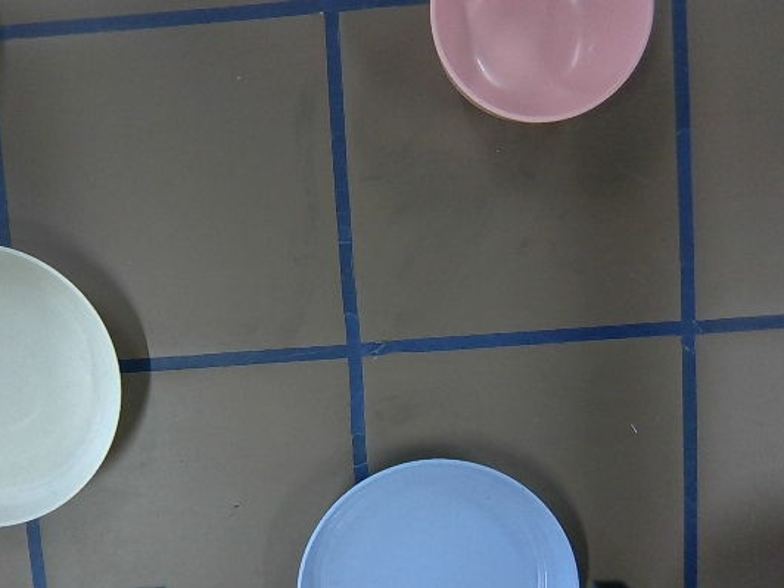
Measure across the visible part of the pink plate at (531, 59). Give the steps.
Physical size: about 12.2 cm
Edge pixels: (441, 61), (638, 61)
Size in pixels = 638 - 441 = 197 px
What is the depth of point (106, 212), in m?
0.489
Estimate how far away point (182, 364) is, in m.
0.498
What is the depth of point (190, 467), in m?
0.506
